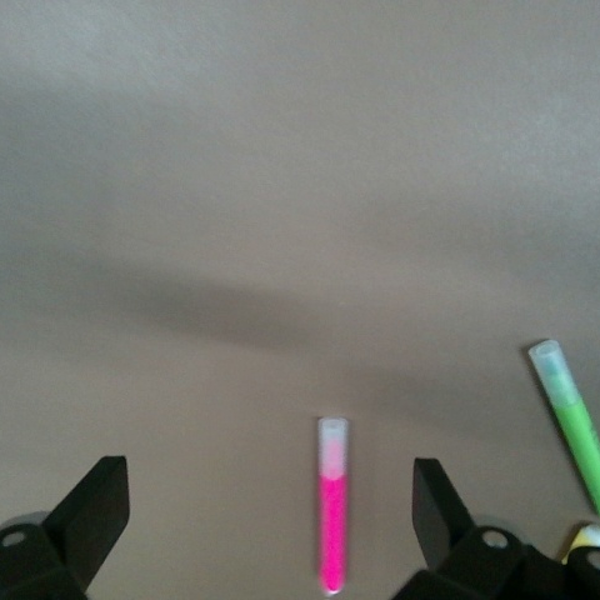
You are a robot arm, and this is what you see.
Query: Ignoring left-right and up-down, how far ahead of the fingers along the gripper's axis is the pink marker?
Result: 12.3cm
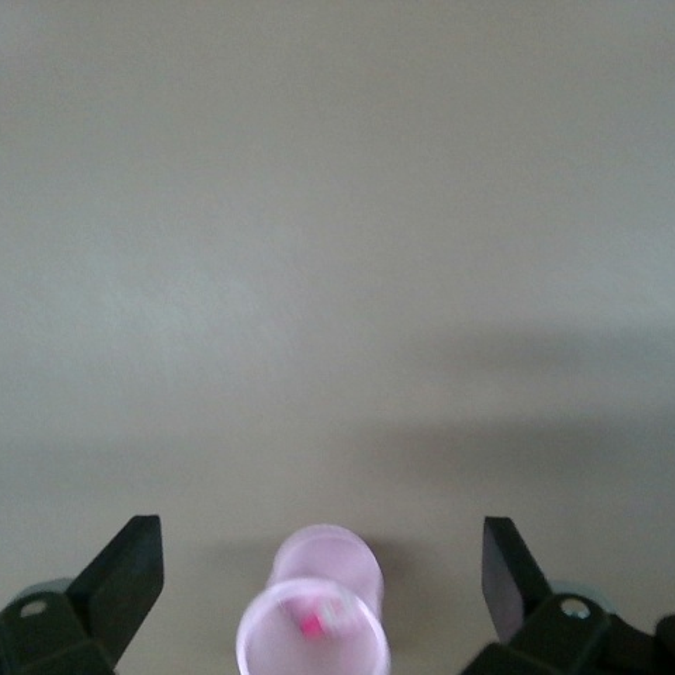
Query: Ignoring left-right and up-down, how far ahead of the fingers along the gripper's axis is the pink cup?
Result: 22.6cm
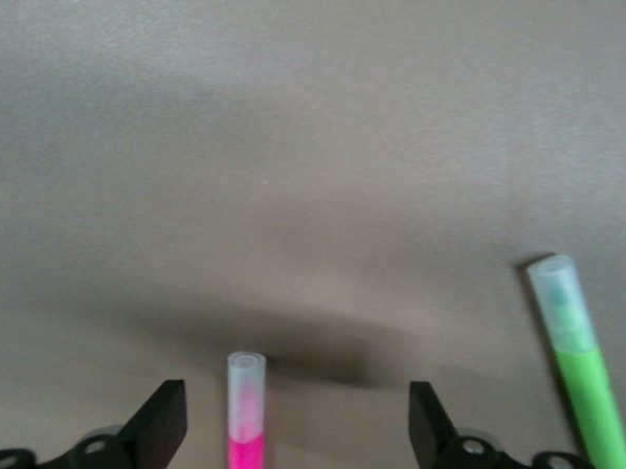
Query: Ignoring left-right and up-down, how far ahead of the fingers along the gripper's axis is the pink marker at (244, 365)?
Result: 0.5cm
